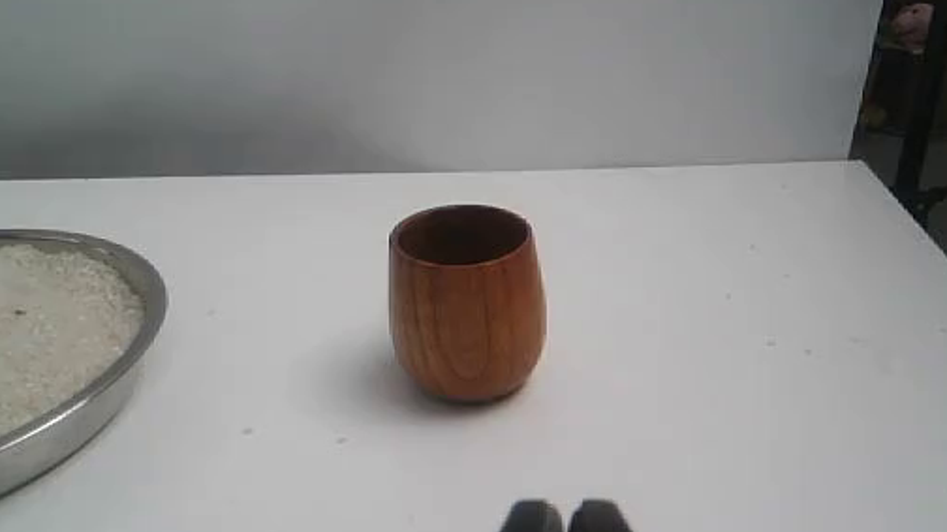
Tell me if the wooden cup would slide into a 40 millimetres opening without touching the sides.
No.
What's the length of the vector from the rice seen at [40, 320] to the wooden cup seen at [466, 292]? (in millimetres)
240 millimetres.
depth from camera for the rice
(in millimetres)
477 millimetres.
